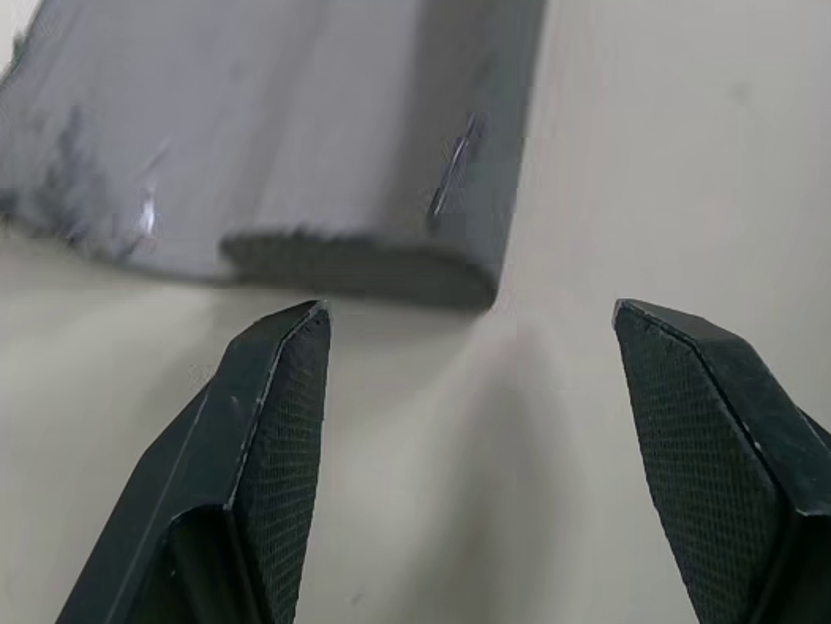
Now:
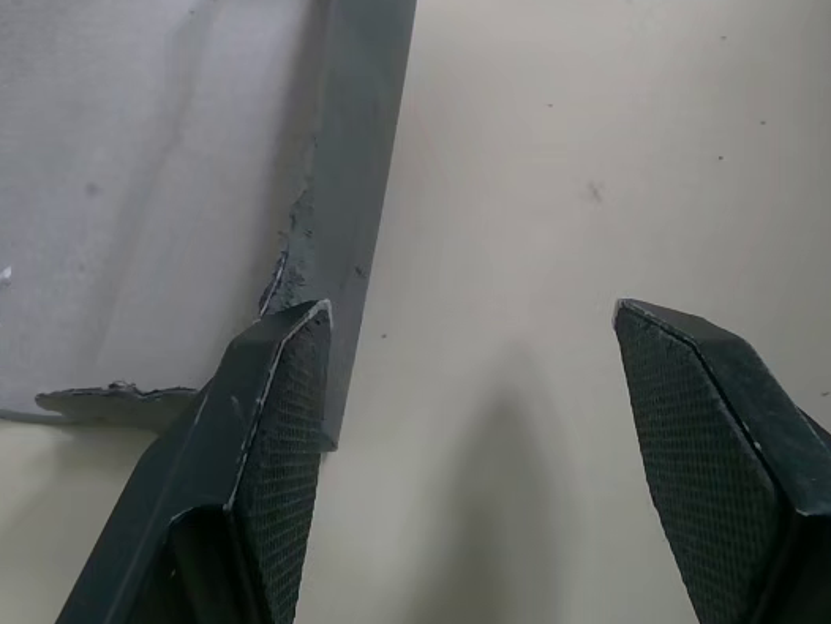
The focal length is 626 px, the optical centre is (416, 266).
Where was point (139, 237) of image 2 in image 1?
[286, 116]
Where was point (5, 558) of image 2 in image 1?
[170, 403]
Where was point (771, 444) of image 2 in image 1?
on the gripper
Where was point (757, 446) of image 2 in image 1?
on the gripper
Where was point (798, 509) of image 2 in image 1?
on the gripper
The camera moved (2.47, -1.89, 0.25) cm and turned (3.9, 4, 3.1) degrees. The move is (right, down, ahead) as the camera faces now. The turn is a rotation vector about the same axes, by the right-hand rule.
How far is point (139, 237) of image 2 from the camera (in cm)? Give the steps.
In image 1: (286, 116)
Lens distortion: small
Corrected for the turn = (286, 116) rotated by (-3.9, -4, -3.1) degrees = (235, 167)
Disparity in x = 235 − 139 = 96 px
Pixels from centre = 235 − 416 = -181 px
Depth = (focal length × move right − pixels from centre × move ahead) ÷ disparity = (626 × 2.47 − (-181) × 0.25) ÷ 96 = (1546.22 − (-45.25)) ÷ 96 = 1591.47 ÷ 96 = 16.6 cm
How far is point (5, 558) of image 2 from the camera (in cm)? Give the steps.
In image 1: (170, 403)
Lens distortion: small
Corrected for the turn = (170, 403) rotated by (-3.9, -4, -3.1) degrees = (122, 468)
Disparity in x = 122 − 5 = 117 px
Pixels from centre = 122 − 416 = -294 px
Depth = (focal length × move right − pixels from centre × move ahead) ÷ disparity = (626 × 2.47 − (-294) × 0.25) ÷ 117 = (1546.22 − (-73.5)) ÷ 117 = 1619.72 ÷ 117 = 13.8 cm
